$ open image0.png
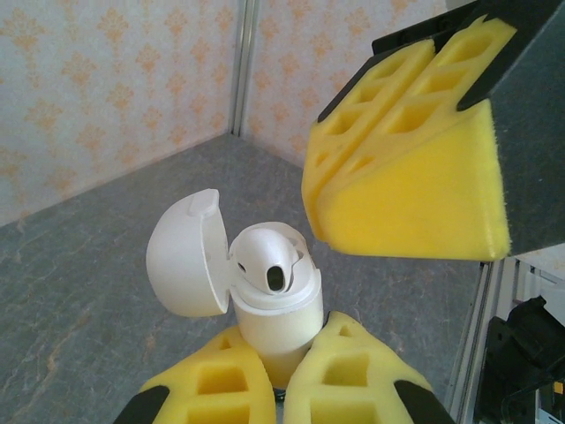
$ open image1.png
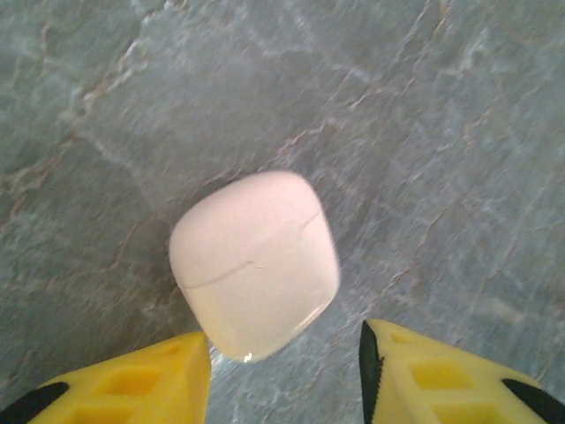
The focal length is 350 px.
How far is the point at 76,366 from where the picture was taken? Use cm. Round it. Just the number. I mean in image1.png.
9
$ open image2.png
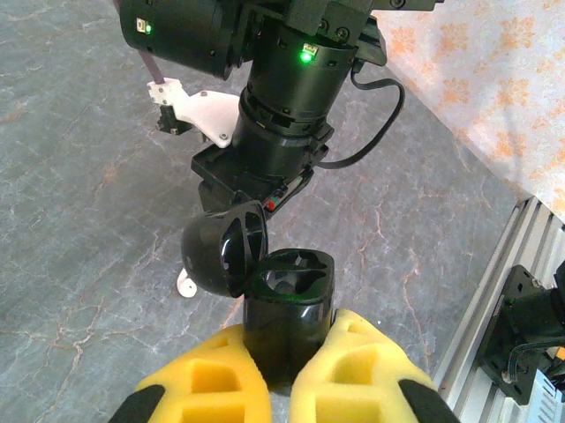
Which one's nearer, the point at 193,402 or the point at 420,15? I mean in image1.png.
point at 193,402
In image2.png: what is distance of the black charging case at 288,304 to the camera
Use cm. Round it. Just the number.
7
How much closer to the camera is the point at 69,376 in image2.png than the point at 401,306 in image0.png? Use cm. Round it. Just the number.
35
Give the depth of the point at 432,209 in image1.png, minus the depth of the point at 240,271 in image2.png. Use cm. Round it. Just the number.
6
